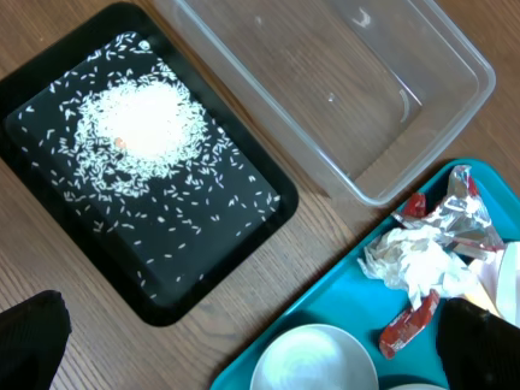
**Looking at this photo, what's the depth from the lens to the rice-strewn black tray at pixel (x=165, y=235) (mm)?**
392

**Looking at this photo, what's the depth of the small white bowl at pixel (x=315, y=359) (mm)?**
395

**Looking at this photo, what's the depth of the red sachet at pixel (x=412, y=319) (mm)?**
403

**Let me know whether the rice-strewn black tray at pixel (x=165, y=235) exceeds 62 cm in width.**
Nope.

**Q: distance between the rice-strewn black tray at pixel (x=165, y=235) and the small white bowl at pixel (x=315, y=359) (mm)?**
197

